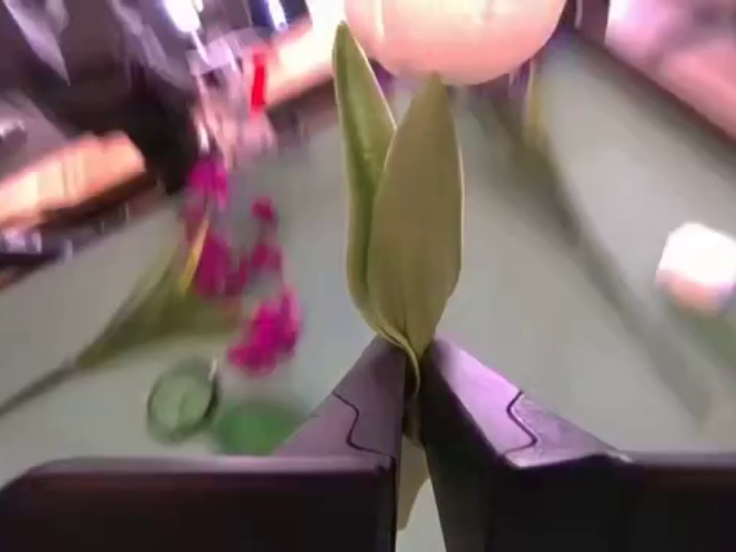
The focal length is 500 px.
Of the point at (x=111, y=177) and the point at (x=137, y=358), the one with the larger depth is the point at (x=111, y=177).
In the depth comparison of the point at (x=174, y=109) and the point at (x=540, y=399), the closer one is the point at (x=540, y=399).
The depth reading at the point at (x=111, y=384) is 15 inches.
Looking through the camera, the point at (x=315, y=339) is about 14 inches away.
